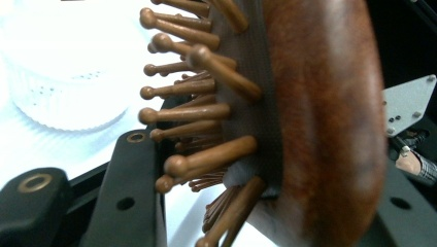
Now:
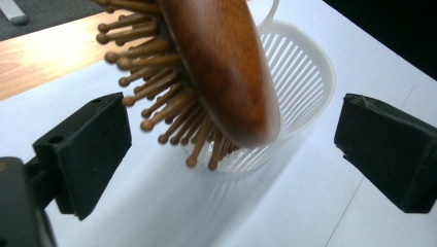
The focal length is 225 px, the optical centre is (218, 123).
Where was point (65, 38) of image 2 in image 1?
out of view
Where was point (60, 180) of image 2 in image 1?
on the gripper
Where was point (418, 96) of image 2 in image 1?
hidden
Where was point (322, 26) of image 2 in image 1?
hidden
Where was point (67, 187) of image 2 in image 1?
on the gripper
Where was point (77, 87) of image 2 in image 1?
out of view
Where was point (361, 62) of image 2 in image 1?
hidden
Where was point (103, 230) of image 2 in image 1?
out of view
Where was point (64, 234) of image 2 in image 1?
out of view
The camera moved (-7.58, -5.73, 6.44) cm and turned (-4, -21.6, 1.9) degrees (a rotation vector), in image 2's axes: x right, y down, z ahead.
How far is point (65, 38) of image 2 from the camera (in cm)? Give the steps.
In image 1: out of view, so can't triangulate
Depth ≈ 27.7 cm
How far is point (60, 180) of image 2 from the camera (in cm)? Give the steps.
In image 1: it moves with the camera, so can't triangulate
Depth ≈ 6.0 cm
